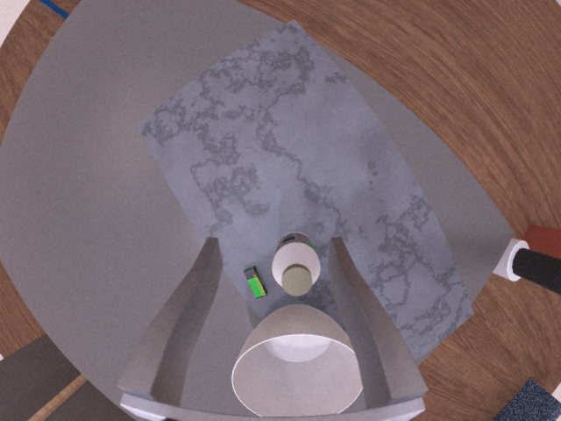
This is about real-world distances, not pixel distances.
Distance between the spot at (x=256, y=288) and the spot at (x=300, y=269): 16.6 centimetres
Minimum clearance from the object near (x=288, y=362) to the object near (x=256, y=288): 2.8 centimetres
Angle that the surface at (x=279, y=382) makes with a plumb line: 13 degrees
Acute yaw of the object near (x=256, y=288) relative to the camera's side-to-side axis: 67 degrees
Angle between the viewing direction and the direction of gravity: 5 degrees
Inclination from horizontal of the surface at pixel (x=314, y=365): 71 degrees
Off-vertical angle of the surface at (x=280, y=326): 3 degrees
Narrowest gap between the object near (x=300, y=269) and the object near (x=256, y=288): 4.2 centimetres
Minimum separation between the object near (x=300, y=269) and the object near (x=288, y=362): 4.2 centimetres
